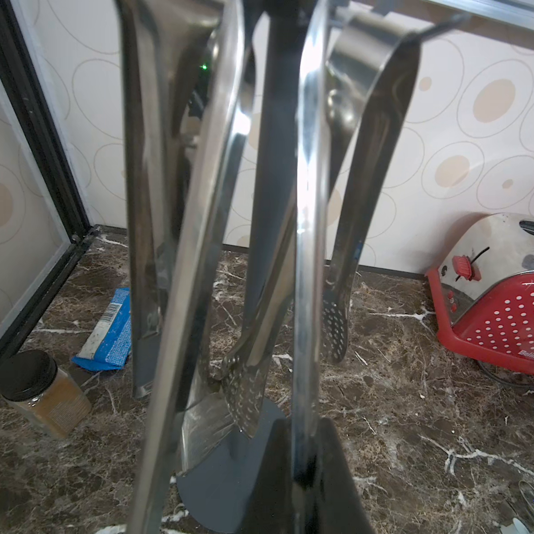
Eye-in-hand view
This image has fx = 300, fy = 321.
If a function returns true when its first argument is nearer the camera, does `check(the spice jar, the red-and-steel toaster)` return true?
A: no
B: yes
B
If the red-and-steel toaster got shoved away from the spice jar, would it move to the right from the camera's view?
A: yes
B: no
A
If the spice jar were put where the red-and-steel toaster is and the red-and-steel toaster where the spice jar is, would the red-and-steel toaster be moving toward the camera?
A: no
B: yes
B
If a hook dragged the spice jar horizontally until it reached the nearer side edge of the picture, would it move right or left?
A: right
B: left
B
